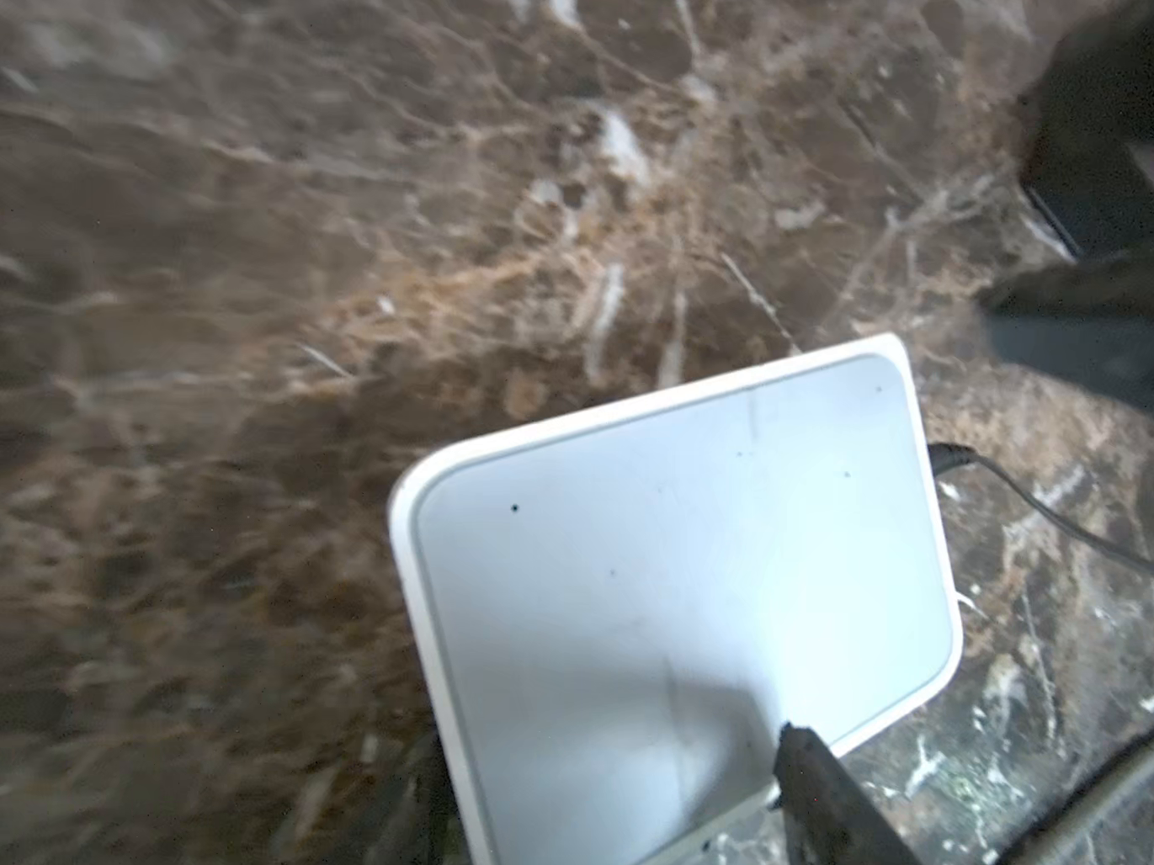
Operator: Splitting the photo down the middle, which half would be safe to throw away if the plug is needed, right or left?
Robot: left
Operator: Would the lens need a longer focus distance for the plug than for the white switch?
Robot: yes
Operator: Which direction, left or right, must x grow across the image so that the white switch gets a larger x than the plug?
Robot: left
Operator: With focus locked on the plug, does the white switch sit behind the focus or in front of the focus?
Robot: in front of the focus
Operator: If the image is revealed gradually from the bottom up, which of the plug or the white switch appears first?
Robot: the white switch
